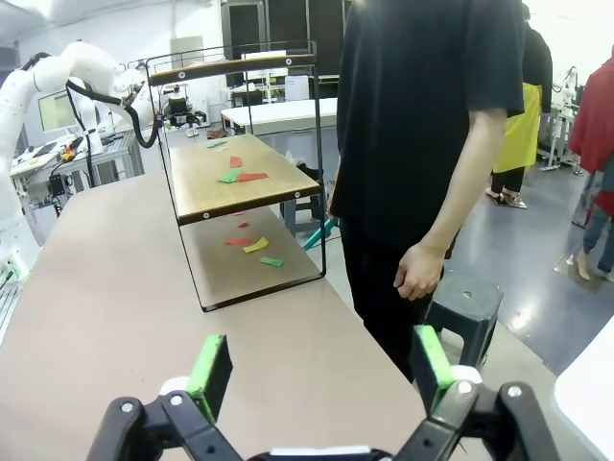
Please determine whether the spot at pixel [575, 279] is closer to the camera than the spot at pixel [116, 428].
No
depth check: the spot at pixel [73, 192] vs the spot at pixel [325, 328], which is farther
The spot at pixel [73, 192]
Depth to the spot at pixel [413, 288], please. (in inches) Roughly is fine.
24 inches
what depth is the spot at pixel [580, 416] at
(in inches) Roughly is fine.
11 inches
Let me know the depth of the spot at pixel [42, 313]. (in inches) Roughly is fine.
19 inches
Estimate how far the spot at pixel [73, 192] lies from the spot at pixel [116, 428] in the physical scene. (in inches) Roughly is fine.
121 inches
What distance is there between the spot at pixel [42, 313] and the spot at pixel [580, 416], in inches? Roughly is fine.
33 inches
